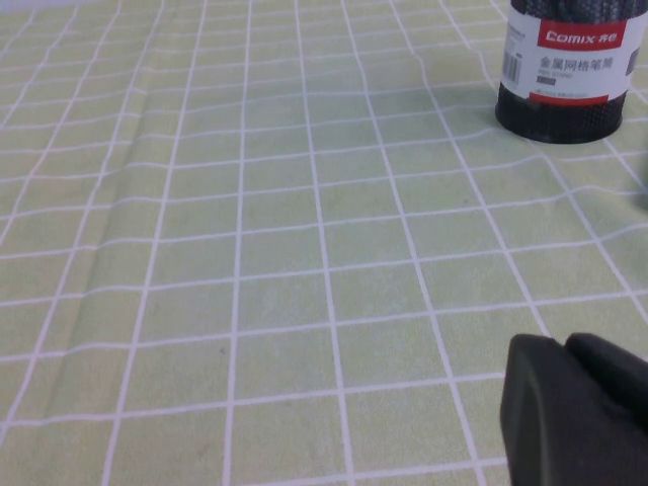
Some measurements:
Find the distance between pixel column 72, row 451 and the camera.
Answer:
Maybe 10 inches.
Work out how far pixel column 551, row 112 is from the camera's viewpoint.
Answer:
Estimated at 15 inches.
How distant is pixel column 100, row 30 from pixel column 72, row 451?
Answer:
Looks like 20 inches.
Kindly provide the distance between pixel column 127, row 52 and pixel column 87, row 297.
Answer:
Roughly 13 inches.
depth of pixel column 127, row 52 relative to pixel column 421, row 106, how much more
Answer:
That's about 5 inches.
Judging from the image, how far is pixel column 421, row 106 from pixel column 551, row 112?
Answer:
That's roughly 4 inches.
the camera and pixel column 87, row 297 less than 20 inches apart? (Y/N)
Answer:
Y
